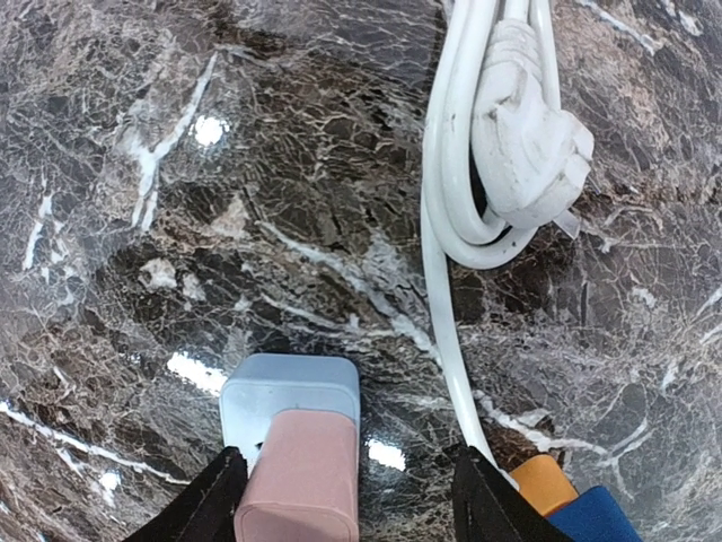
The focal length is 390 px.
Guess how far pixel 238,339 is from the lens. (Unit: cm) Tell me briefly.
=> Depth: 13.6 centimetres.
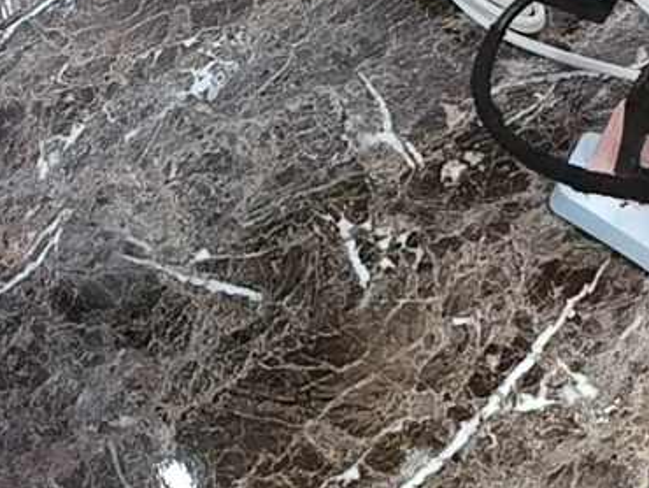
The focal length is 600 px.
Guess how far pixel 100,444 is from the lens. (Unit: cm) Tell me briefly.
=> Depth: 29.8 centimetres.
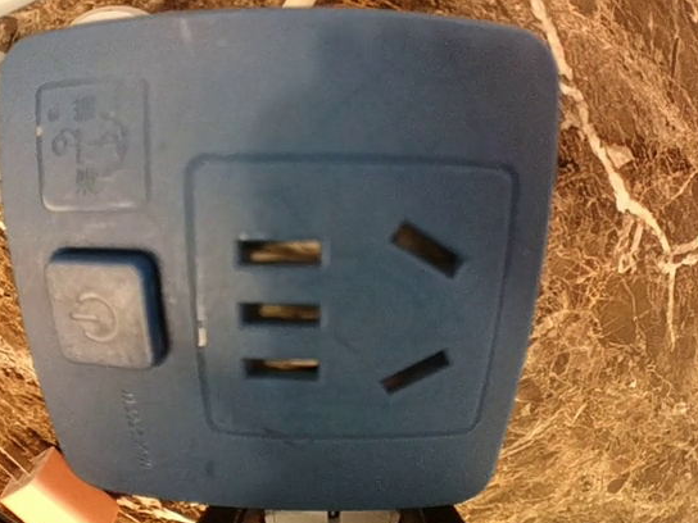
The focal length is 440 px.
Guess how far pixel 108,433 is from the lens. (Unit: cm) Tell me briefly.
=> Depth: 4.6 centimetres.
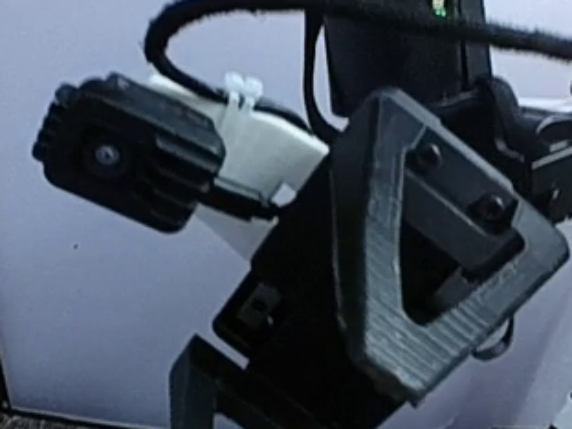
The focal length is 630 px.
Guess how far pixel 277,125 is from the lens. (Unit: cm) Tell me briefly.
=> Depth: 20.2 centimetres.
